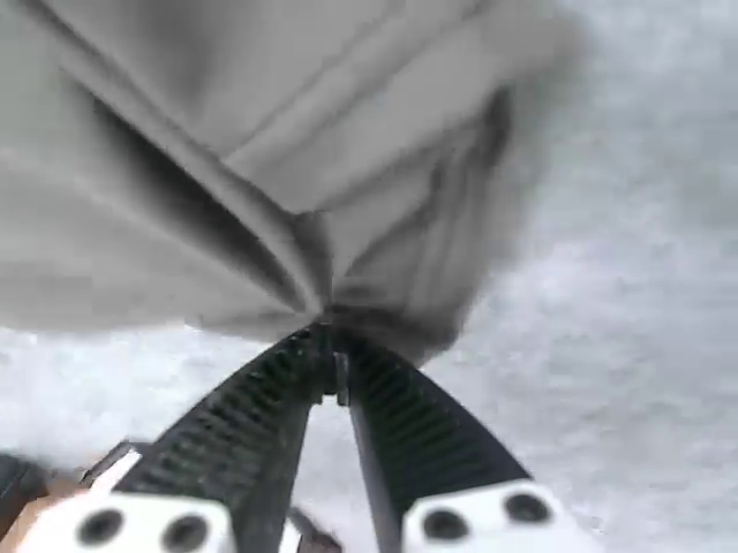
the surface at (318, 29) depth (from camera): 105 mm.
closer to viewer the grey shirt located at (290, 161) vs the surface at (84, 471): The grey shirt located at (290, 161).
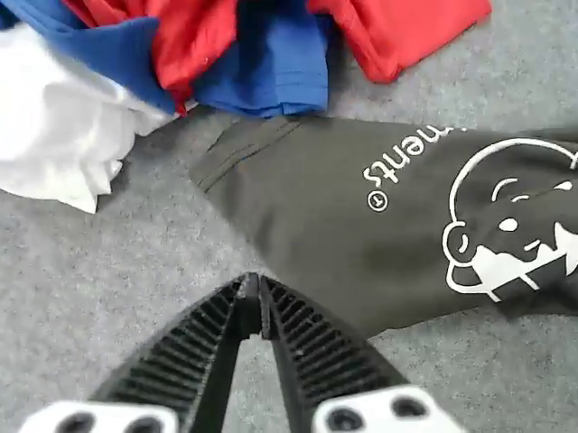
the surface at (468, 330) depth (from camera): 263 mm.
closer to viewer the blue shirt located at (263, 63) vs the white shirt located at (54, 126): The white shirt.
